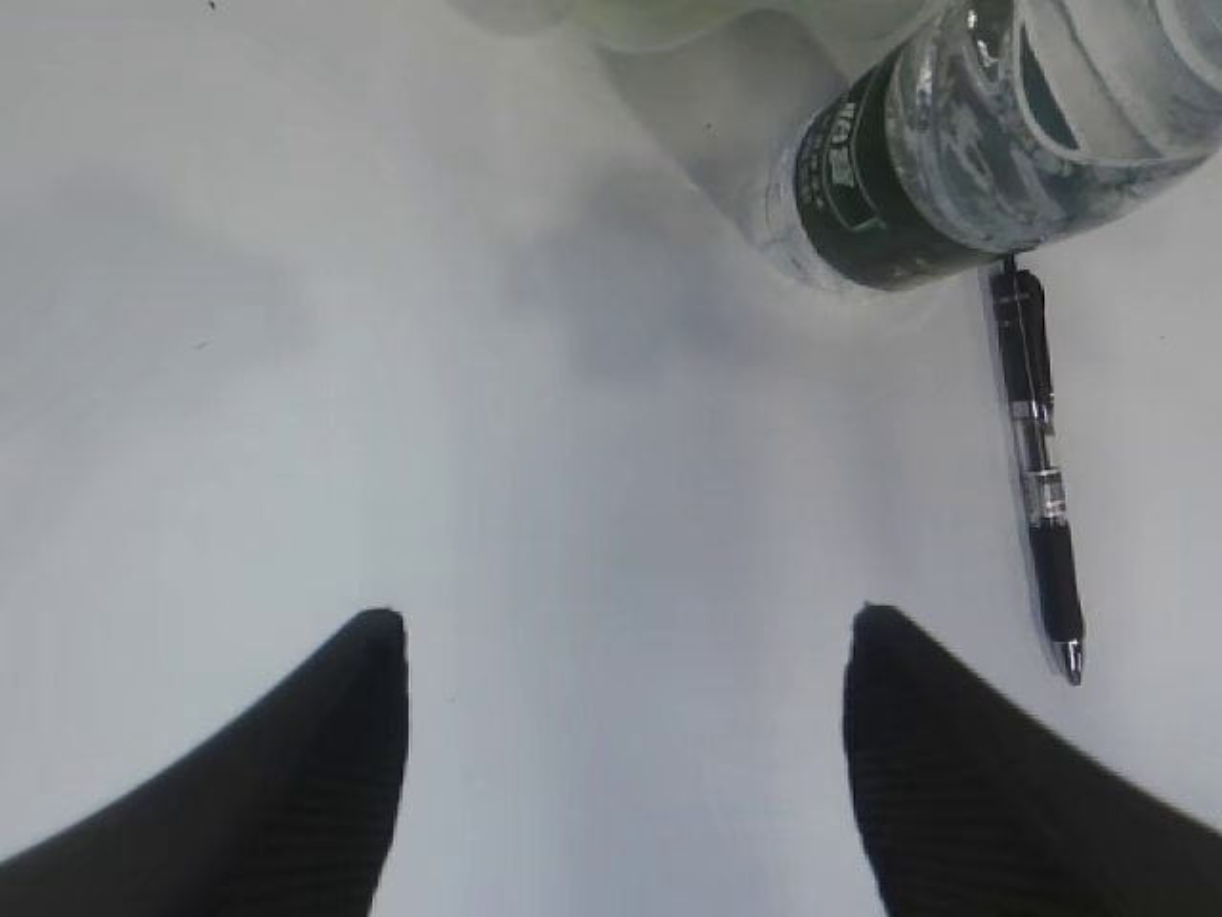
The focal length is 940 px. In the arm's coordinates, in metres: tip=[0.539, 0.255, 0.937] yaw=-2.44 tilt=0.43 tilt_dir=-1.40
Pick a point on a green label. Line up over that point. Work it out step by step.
Green label: at (863, 224)
Spot straight below the gripper: (498, 534)
Offset right in the picture ~ 0.087 m
Offset up in the picture ~ 0.085 m
Picture right, in the arm's axes = (cos(yaw), sin(yaw)) = (cos(-2.44), sin(-2.44)) = (-0.764, -0.645)
Picture up, in the arm's axes = (-sin(yaw), cos(yaw)) = (0.645, -0.764)
Move = offset right * picture right + offset up * picture up = 0.087 * (-0.764, -0.645) + 0.085 * (0.645, -0.764) = (-0.012, -0.121) m
New position = tip + move = (0.539, 0.255) + (-0.012, -0.121) = (0.527, 0.134) m
Distance to move = sqrt((-0.012)**2 + (-0.121)**2) = 0.122 m
Lined up already (within 0.02 m)? 0.122 >= 0.02, so no
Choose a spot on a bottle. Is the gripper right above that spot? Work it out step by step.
Bottle: at (1020, 123)
Spot straight below the gripper: (498, 534)
Offset right in the picture ~ 0.087 m
Offset up in the picture ~ 0.091 m
Picture right, in the arm's axes = (cos(yaw), sin(yaw)) = (cos(-2.44), sin(-2.44)) = (-0.764, -0.645)
Picture up, in the arm's axes = (-sin(yaw), cos(yaw)) = (0.645, -0.764)
Move = offset right * picture right + offset up * picture up = 0.087 * (-0.764, -0.645) + 0.091 * (0.645, -0.764) = (-0.008, -0.126) m
New position = tip + move = (0.539, 0.255) + (-0.008, -0.126) = (0.531, 0.129) m
Distance to move = sqrt((-0.008)**2 + (-0.126)**2) = 0.126 m
Lined up (within 0.02 m)? 0.126 >= 0.02, so no
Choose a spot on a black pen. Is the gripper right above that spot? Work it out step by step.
Black pen: at (1016, 287)
Spot straight below the gripper: (498, 534)
Offset right in the picture ~ 0.167 m
Offset up in the picture ~ 0.078 m
Picture right, in the arm's axes = (cos(yaw), sin(yaw)) = (cos(-2.44), sin(-2.44)) = (-0.764, -0.645)
Picture up, in the arm's axes = (-sin(yaw), cos(yaw)) = (0.645, -0.764)
Move = offset right * picture right + offset up * picture up = 0.167 * (-0.764, -0.645) + 0.078 * (0.645, -0.764) = (-0.077, -0.167) m
New position = tip + move = (0.539, 0.255) + (-0.077, -0.167) = (0.462, 0.088) m
Distance to move = sqrt((-0.077)**2 + (-0.167)**2) = 0.184 m
Lined up (within 0.02 m)? 0.184 >= 0.02, so no
